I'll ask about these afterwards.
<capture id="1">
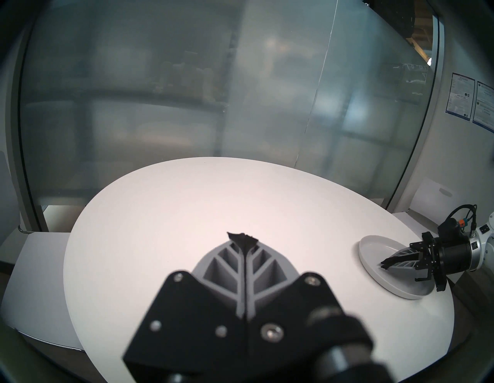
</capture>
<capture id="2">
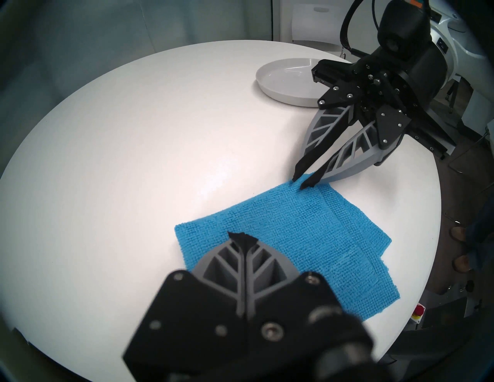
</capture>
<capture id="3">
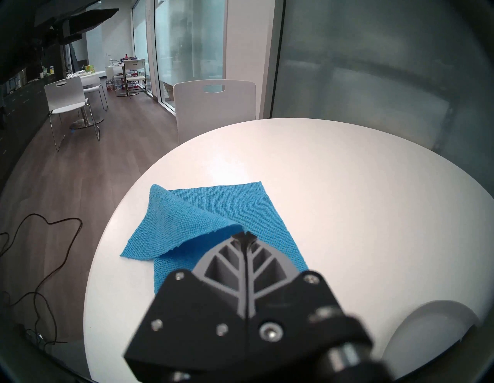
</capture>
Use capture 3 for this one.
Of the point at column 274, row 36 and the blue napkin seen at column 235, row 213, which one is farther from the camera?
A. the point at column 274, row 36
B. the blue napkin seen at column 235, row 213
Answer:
A. the point at column 274, row 36
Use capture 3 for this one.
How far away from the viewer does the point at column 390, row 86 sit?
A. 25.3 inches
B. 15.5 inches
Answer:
A. 25.3 inches
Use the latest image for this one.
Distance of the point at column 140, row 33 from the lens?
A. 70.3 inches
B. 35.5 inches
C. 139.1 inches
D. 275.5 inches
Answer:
C. 139.1 inches
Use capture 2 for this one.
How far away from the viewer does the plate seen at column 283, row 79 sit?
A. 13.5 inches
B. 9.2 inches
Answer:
A. 13.5 inches
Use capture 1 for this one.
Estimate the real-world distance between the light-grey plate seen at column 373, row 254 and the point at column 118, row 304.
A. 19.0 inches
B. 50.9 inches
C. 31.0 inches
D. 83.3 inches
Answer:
A. 19.0 inches
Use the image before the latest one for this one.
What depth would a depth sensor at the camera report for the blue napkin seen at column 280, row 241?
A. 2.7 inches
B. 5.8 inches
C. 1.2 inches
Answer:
B. 5.8 inches
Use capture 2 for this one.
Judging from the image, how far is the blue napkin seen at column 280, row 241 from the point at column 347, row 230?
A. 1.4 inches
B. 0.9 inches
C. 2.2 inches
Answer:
C. 2.2 inches
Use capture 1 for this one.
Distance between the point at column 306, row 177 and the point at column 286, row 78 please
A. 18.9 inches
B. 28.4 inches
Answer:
A. 18.9 inches
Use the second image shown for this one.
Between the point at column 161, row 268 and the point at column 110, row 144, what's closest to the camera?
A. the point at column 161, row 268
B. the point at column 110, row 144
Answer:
A. the point at column 161, row 268
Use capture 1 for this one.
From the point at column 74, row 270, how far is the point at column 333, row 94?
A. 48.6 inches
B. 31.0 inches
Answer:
A. 48.6 inches
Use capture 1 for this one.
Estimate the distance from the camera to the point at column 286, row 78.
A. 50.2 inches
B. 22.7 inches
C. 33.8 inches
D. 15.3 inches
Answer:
C. 33.8 inches
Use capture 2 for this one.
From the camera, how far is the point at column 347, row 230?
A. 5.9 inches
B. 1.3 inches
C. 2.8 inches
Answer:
A. 5.9 inches
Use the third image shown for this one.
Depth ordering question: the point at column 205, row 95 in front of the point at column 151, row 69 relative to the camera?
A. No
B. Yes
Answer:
B. Yes
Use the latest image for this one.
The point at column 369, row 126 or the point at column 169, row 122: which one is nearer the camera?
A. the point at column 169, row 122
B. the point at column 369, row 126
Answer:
B. the point at column 369, row 126
